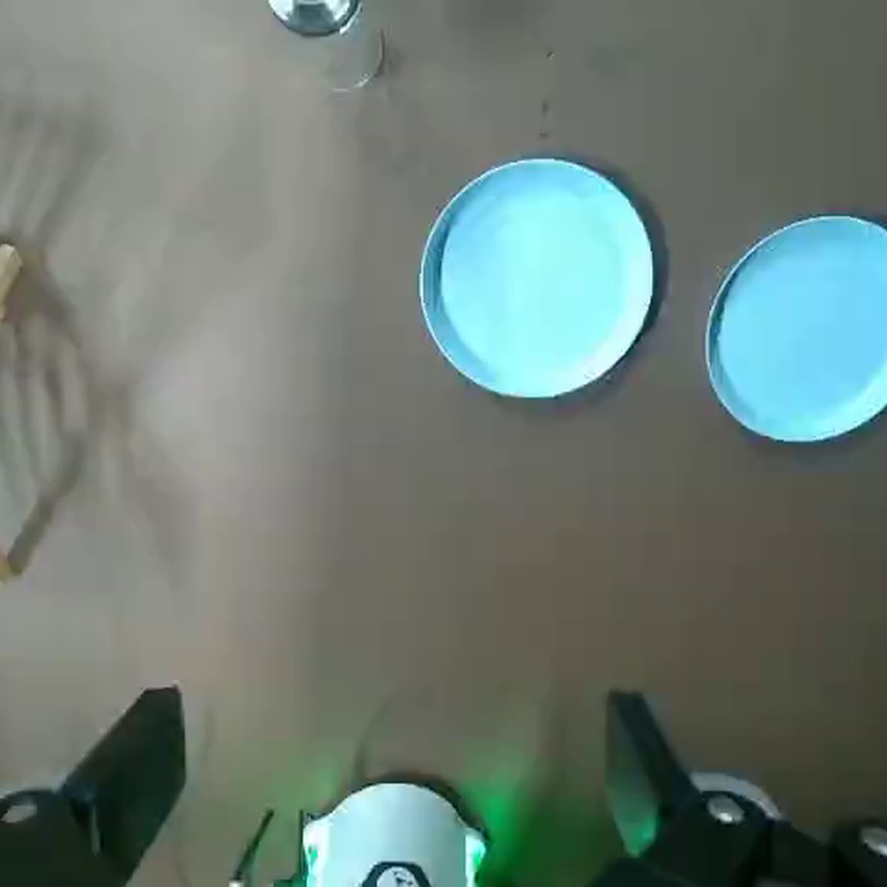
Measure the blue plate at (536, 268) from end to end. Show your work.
Actual size ≈ 18.8 cm
Edges: (535, 159), (535, 396)
Apparent size = 396 - 159 = 237 px
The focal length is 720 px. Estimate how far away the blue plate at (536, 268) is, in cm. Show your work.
Depth = focal length * actual size / apparent size = 720 * 18.8 / 237 = 57.1 cm
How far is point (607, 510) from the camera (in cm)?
64.6
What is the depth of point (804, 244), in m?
0.582
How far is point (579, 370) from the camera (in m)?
0.606
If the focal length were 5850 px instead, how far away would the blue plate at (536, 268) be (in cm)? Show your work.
Depth = focal length * actual size / apparent size = 5850 * 18.8 / 237 = 464.1 cm
